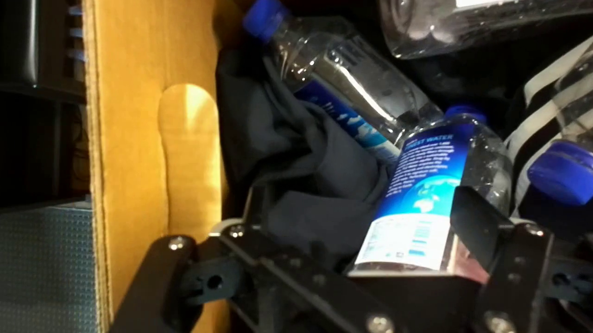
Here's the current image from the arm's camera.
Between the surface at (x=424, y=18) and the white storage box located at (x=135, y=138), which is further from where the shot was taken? The surface at (x=424, y=18)
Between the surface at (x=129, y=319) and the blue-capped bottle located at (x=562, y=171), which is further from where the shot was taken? The blue-capped bottle located at (x=562, y=171)
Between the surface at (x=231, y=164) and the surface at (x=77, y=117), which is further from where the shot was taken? The surface at (x=77, y=117)
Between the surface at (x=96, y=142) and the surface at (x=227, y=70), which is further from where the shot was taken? The surface at (x=227, y=70)
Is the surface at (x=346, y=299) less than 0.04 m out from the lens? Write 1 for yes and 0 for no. 0
